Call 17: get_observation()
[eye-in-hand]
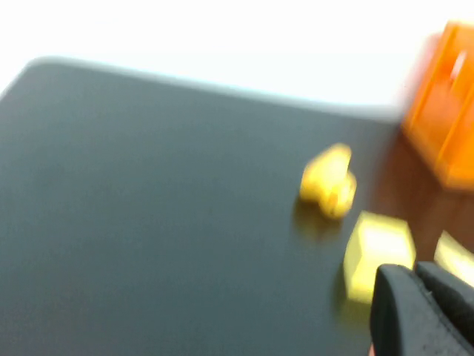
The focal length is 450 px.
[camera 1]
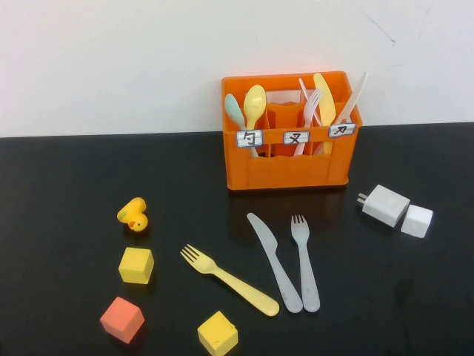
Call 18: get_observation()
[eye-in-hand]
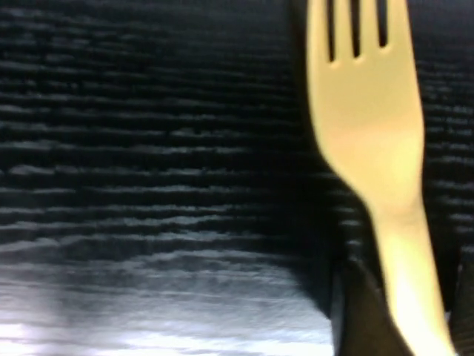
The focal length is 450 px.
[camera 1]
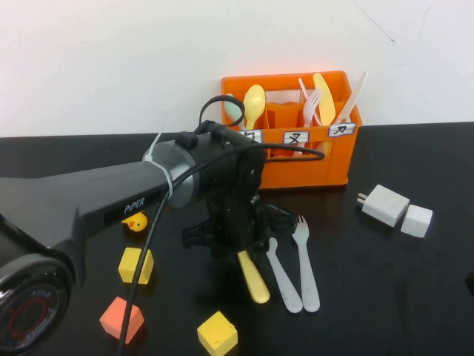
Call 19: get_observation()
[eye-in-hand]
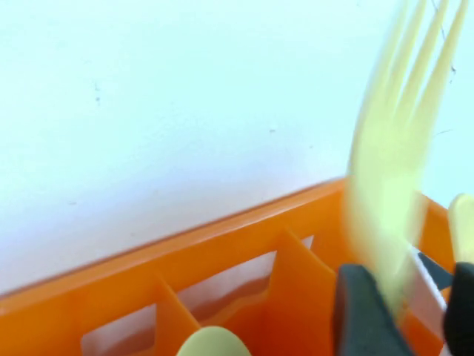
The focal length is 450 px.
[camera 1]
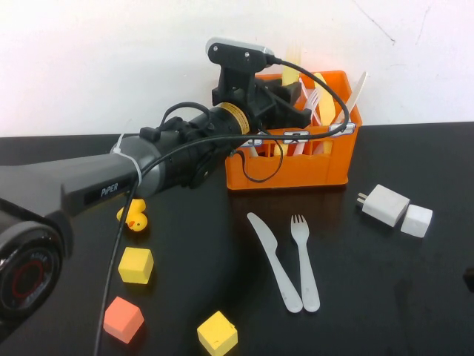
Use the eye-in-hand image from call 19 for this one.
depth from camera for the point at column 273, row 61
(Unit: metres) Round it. 0.24 m
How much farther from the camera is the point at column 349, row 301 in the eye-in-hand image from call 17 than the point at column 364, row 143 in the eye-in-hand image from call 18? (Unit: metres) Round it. 0.22 m
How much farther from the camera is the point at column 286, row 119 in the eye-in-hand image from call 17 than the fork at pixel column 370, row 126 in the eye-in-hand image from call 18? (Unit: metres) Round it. 0.45 m
